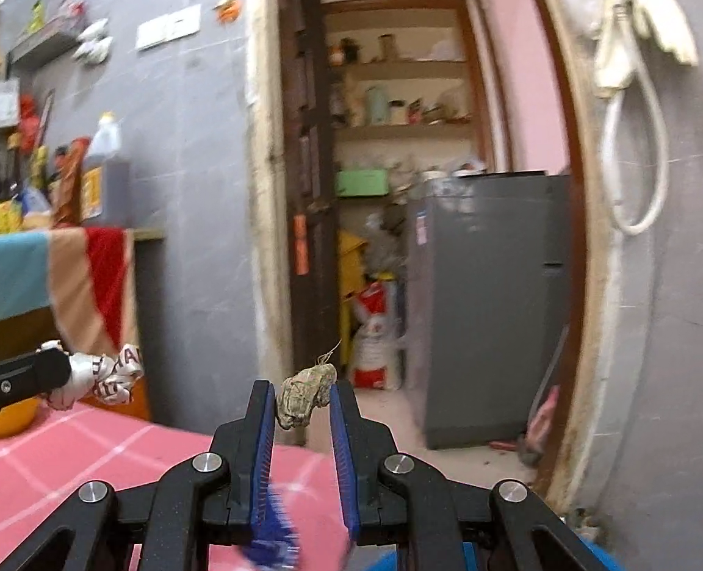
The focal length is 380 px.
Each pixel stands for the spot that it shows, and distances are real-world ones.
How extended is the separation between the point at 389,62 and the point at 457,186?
117.5 cm

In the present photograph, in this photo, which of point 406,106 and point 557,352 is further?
point 406,106

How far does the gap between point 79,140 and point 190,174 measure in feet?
0.97

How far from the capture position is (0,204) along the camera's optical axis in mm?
529

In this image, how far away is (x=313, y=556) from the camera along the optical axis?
0.695 ft

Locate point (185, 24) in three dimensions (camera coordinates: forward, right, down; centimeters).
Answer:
(64.7, -35.3, -60.9)

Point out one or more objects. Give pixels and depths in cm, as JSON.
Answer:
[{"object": "blue foil wrapper", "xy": [273, 542], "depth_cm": 19.1}]

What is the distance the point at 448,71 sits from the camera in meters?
1.80

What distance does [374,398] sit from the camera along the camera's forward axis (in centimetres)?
155.3

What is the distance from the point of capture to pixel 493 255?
1032 millimetres

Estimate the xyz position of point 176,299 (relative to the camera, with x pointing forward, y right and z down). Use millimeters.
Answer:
(743, -373, 29)

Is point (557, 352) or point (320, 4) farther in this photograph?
point (320, 4)

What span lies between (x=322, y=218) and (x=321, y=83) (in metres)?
0.60

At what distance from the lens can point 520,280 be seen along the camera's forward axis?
103.5cm

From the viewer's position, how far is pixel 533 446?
98.9 cm

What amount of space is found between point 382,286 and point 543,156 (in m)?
0.88

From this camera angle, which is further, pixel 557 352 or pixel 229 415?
pixel 557 352

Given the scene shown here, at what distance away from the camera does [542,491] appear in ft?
2.62
